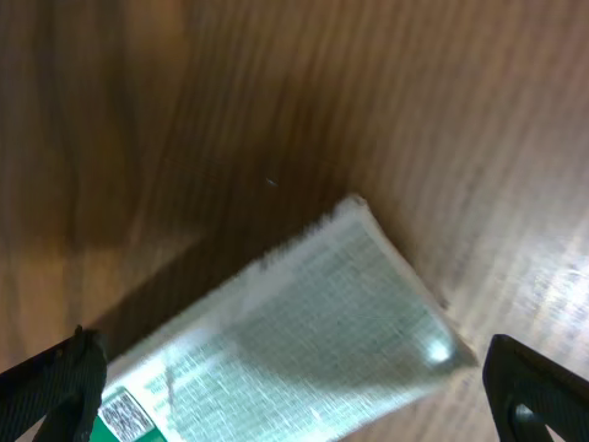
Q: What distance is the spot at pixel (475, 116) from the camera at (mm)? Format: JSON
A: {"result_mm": 107}
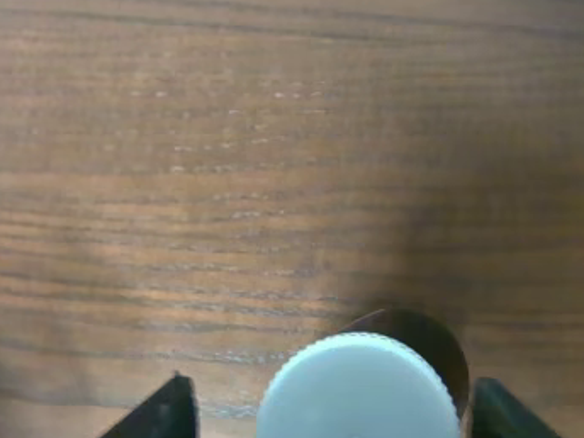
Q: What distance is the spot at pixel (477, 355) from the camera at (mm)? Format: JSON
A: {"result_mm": 179}
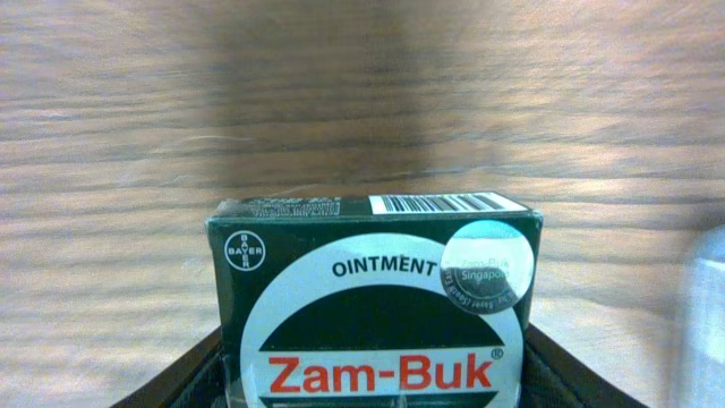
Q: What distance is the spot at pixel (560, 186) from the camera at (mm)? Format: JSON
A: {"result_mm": 140}
